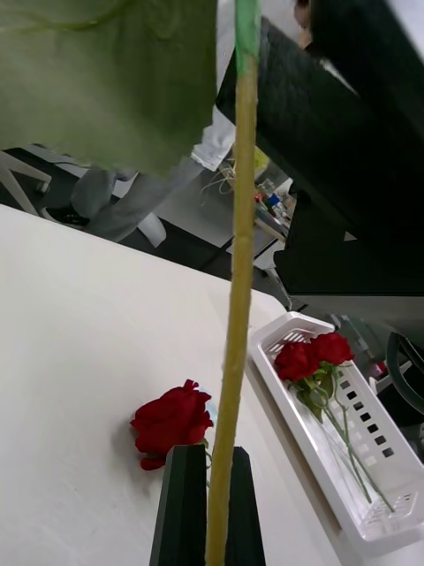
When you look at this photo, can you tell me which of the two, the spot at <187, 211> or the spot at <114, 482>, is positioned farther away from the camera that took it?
The spot at <187, 211>.
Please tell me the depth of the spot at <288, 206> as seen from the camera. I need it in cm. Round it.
276 cm.
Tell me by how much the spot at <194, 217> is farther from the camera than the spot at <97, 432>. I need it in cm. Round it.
250 cm.
